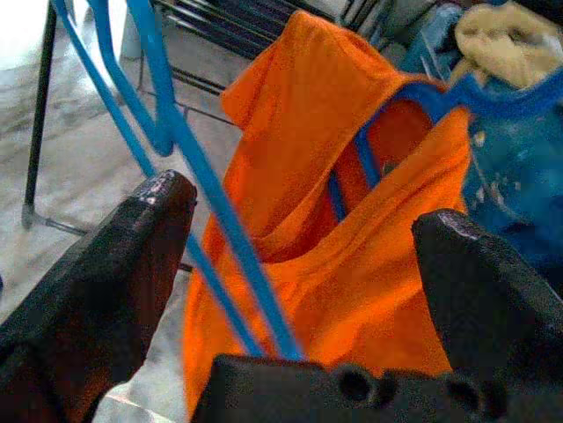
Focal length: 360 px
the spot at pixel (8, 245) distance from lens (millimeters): 752
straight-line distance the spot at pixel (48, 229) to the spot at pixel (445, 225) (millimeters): 915
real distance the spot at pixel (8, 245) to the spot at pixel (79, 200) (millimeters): 189
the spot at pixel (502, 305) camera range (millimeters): 66
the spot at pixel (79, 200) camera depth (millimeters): 898
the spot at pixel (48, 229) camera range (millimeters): 803
